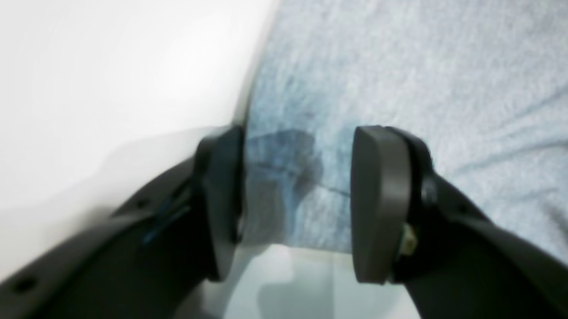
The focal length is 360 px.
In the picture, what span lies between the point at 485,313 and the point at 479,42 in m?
0.125

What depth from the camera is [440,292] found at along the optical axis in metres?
0.080

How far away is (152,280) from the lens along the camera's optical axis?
0.078m

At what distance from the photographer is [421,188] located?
82 mm

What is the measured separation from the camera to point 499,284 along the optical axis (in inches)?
2.47

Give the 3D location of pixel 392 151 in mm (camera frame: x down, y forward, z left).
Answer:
(-2, 85, -26)

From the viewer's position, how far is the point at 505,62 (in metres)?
0.152

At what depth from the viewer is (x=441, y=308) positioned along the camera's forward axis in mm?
79

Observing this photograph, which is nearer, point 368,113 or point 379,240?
point 379,240

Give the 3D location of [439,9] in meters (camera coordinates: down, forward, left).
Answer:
(-0.062, 0.147, -0.064)

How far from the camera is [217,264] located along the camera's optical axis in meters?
0.093

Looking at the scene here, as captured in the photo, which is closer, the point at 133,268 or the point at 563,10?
the point at 133,268

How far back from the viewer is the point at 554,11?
0.526ft

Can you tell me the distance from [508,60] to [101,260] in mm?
168

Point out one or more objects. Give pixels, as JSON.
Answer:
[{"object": "T-shirt", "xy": [477, 57]}]

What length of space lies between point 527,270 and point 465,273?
0.049 ft

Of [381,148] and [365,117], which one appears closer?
[381,148]
